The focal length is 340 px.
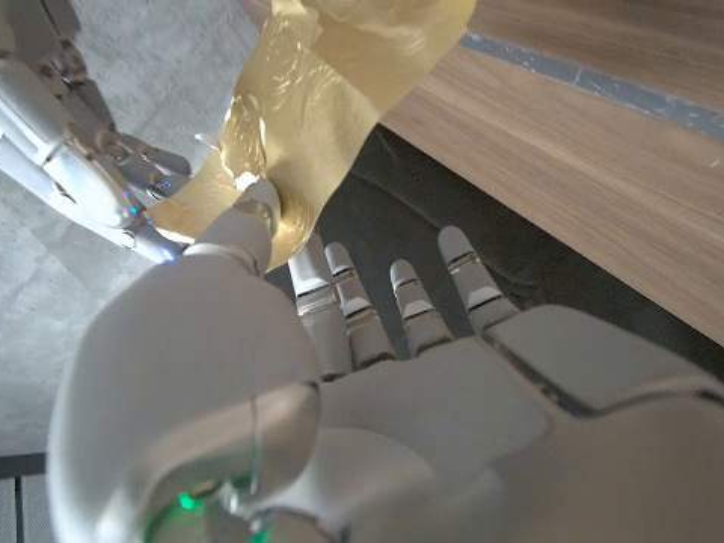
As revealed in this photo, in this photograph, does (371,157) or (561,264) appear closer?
(561,264)

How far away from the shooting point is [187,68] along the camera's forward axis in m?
0.80

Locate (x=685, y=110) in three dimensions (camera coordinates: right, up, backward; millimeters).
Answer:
(197, 90, -229)

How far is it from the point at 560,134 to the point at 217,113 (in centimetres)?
86.6

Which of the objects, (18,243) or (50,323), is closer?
(18,243)

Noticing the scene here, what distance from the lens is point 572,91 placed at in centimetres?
28.0

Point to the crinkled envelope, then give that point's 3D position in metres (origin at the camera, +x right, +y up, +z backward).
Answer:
[294, 104], at (-0.026, 0.058, -0.126)

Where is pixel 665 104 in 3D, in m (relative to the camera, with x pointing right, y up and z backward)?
(0.191, 0.097, -0.235)

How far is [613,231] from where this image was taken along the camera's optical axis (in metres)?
0.38

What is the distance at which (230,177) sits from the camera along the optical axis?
14.2cm

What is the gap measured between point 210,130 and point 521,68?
85.3cm

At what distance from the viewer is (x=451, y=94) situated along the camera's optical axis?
41.5 centimetres

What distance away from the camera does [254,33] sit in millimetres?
854

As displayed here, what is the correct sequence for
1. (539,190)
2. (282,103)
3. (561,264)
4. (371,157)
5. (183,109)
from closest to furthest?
1. (282,103)
2. (539,190)
3. (561,264)
4. (371,157)
5. (183,109)

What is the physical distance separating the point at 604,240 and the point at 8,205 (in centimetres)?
114.3

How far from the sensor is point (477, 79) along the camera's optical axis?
0.36 metres

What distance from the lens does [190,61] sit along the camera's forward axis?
2.610ft

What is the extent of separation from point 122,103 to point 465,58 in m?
0.80
